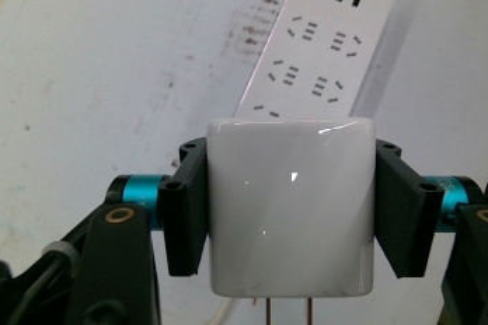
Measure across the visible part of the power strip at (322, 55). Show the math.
Physical size: about 8.4 cm
Edge pixels: (271, 34), (364, 73)
Size in the image = sqrt((364 - 271)^2 + (73 - 34)^2) = 101 px
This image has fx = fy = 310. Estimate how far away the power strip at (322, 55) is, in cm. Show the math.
Depth = focal length * physical size / size in the image = 310 * 8.4 / 101 = 25.8 cm
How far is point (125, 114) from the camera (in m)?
0.29
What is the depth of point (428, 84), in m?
0.27
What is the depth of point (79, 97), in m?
0.30
